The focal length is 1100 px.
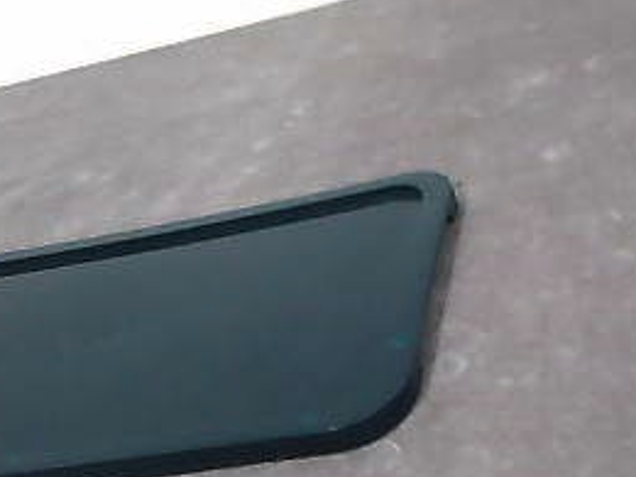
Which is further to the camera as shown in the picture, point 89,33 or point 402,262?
point 89,33

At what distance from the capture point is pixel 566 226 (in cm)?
39.8

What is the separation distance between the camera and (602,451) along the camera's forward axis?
293 millimetres

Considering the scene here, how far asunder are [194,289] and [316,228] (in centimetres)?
5.6

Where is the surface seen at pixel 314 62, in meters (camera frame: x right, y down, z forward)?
(-0.002, -0.099, 0.635)

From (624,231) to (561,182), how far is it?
50mm

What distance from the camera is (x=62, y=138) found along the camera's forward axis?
66.2 centimetres

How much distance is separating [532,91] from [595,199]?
0.113 meters

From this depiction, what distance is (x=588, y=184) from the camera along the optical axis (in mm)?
417

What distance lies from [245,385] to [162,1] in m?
0.439

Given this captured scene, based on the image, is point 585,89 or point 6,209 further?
point 6,209

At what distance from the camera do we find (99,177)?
592 millimetres

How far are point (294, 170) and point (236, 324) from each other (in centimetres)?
13.0

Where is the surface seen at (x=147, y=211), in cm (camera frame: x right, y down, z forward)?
(-8.1, -1.2, 53.3)

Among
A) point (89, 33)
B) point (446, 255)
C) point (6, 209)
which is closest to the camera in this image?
point (446, 255)

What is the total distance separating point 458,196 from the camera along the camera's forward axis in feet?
1.456

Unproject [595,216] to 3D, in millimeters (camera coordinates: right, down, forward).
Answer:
(101, -8, 397)

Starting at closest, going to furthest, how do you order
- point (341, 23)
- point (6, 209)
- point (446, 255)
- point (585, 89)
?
point (446, 255), point (585, 89), point (6, 209), point (341, 23)

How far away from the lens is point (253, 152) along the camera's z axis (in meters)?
0.554

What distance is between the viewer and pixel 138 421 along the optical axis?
1.225 ft

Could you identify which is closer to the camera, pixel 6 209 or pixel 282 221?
pixel 282 221

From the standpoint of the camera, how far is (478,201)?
435 mm

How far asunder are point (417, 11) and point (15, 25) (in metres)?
0.292
